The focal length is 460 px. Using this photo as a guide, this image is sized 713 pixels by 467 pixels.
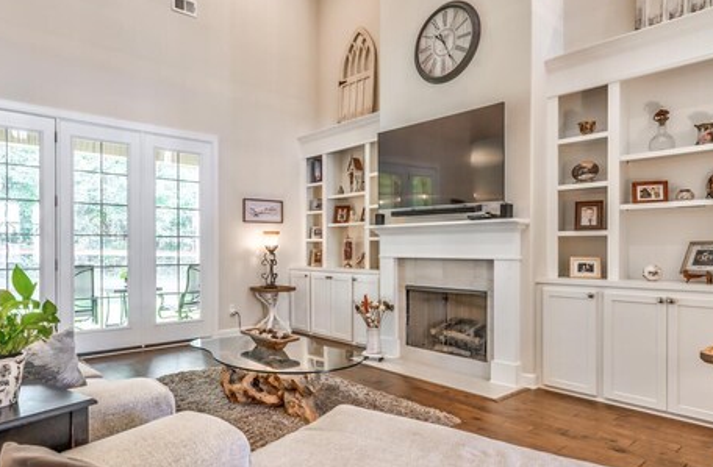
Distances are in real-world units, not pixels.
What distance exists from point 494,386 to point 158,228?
369 cm

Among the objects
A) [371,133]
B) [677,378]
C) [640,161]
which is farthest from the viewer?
[371,133]

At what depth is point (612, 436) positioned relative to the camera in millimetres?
2730

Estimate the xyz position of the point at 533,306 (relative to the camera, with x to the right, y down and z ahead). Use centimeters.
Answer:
(137, 58, 369)

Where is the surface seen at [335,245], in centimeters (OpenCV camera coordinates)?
(-28, 17, 595)

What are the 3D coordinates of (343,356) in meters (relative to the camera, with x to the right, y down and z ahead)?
(-0.09, 0.81, 3.01)

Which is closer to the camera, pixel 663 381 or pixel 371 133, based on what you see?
pixel 663 381

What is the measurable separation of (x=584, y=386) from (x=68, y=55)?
5.28 meters

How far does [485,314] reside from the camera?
3.93 meters

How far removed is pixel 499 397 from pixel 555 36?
2.91m

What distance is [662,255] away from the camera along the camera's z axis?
3466 mm

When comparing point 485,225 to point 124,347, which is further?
point 124,347

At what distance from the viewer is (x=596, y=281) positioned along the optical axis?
133 inches

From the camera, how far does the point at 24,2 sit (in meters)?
4.11

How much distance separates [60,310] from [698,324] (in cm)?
503

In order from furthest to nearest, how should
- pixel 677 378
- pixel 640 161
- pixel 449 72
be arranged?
1. pixel 449 72
2. pixel 640 161
3. pixel 677 378

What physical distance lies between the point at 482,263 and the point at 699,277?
1421 millimetres

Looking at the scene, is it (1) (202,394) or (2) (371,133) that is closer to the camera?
(1) (202,394)

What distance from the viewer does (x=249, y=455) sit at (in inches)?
52.8

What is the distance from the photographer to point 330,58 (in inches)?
249

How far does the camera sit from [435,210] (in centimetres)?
419

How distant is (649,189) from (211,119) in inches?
171

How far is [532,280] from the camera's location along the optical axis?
12.1 feet
